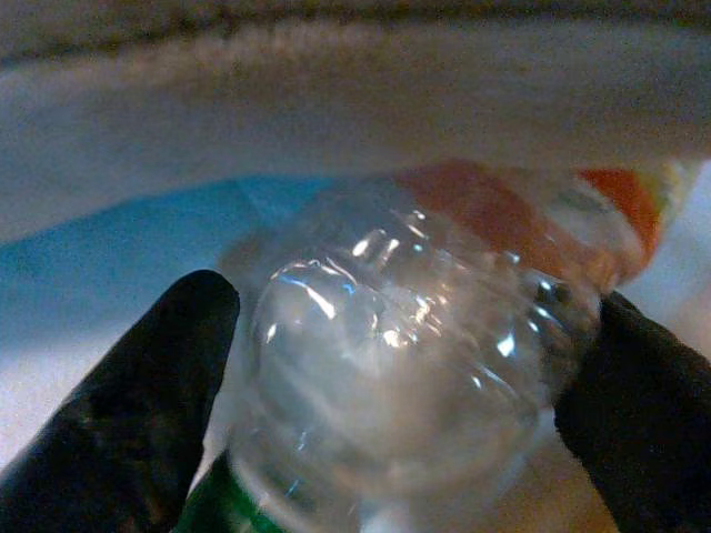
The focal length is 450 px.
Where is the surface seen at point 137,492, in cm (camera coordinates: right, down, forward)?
(-2.9, 3.1, 6.0)

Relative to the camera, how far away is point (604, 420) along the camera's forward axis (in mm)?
77

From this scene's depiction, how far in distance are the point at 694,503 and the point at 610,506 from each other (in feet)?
0.06

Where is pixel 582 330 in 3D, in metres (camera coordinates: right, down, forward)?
(0.044, 0.013, 0.086)

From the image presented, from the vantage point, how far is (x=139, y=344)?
69mm

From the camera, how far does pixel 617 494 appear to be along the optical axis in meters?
0.07

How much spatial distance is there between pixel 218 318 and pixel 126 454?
0.03 meters

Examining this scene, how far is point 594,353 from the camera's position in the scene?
0.08 metres

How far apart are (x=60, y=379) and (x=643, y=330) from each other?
0.12 m

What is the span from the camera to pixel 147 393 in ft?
0.21

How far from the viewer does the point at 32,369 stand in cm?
10.4

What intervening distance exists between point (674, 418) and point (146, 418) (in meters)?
0.08

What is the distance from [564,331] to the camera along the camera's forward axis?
0.258ft

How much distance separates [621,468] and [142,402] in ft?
0.25

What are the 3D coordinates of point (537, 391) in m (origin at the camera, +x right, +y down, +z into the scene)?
(0.033, 0.023, 0.081)

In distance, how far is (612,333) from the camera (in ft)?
0.26

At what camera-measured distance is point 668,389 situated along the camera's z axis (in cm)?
6.8

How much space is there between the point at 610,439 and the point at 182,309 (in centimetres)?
7.7
